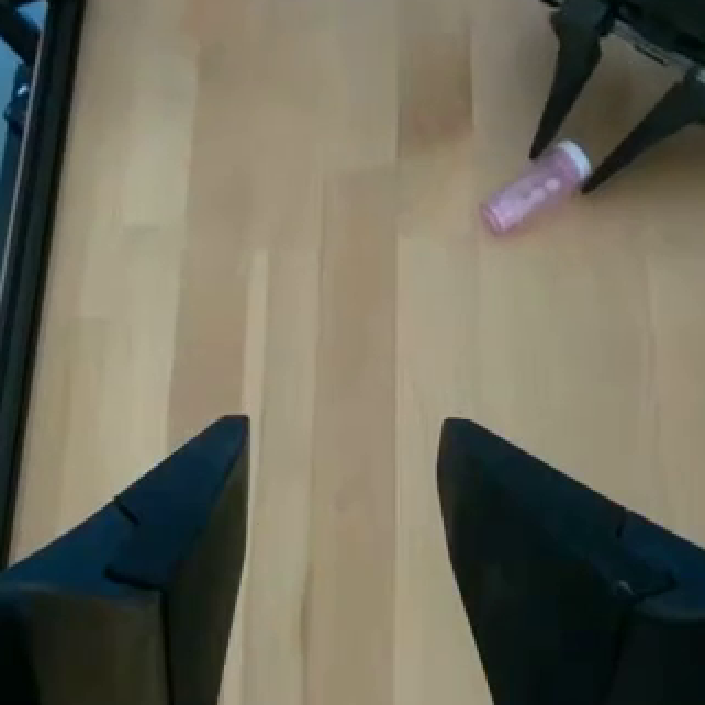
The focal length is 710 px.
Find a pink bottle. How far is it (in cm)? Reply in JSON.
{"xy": [556, 172], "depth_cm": 41.6}
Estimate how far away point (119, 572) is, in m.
0.06
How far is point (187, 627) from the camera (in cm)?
6.8
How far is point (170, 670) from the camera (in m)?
0.06
